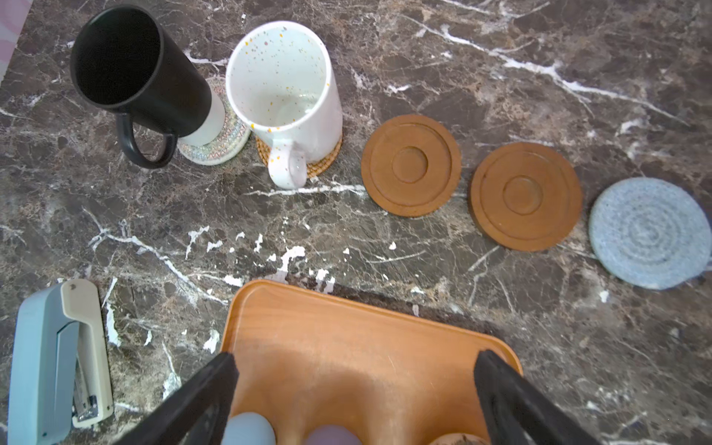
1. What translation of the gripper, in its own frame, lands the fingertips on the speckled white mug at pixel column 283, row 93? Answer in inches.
You'd move 3.0 in left, 3.2 in up and 10.1 in forward.
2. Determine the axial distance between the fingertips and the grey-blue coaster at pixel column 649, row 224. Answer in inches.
Something like 6.2 in.
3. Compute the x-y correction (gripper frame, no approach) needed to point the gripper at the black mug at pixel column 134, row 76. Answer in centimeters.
The sideways and vertical offset from the gripper's axis to the black mug at pixel column 134, row 76 is 22.7 cm left and 9.8 cm up.
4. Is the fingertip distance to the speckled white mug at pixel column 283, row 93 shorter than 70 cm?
Yes
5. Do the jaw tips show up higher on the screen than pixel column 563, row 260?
No.
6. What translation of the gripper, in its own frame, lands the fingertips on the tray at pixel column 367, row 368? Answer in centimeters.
The fingertips will meet the tray at pixel column 367, row 368 after a gripper-frame move of 1.6 cm right, 16.0 cm down and 11.0 cm forward.
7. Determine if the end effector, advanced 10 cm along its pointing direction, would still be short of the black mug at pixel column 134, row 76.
Yes
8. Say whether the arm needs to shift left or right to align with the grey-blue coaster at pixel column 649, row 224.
Right.
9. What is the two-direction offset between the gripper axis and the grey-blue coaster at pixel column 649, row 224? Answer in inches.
To center the grey-blue coaster at pixel column 649, row 224 on the tool axis, the gripper moves 11.8 in right and 1.1 in down.
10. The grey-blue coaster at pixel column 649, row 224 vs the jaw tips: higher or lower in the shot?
The grey-blue coaster at pixel column 649, row 224 is higher in the shot.
